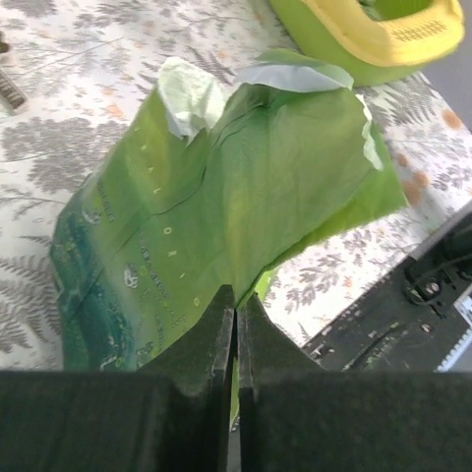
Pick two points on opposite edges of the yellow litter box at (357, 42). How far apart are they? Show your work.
Real span ≈ 23.9 cm
Opposite edges: (297, 42), (459, 42)
Apparent span = 459 - 297 = 162 px
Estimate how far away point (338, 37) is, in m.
0.534
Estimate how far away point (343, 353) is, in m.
0.450
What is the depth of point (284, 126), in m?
0.157
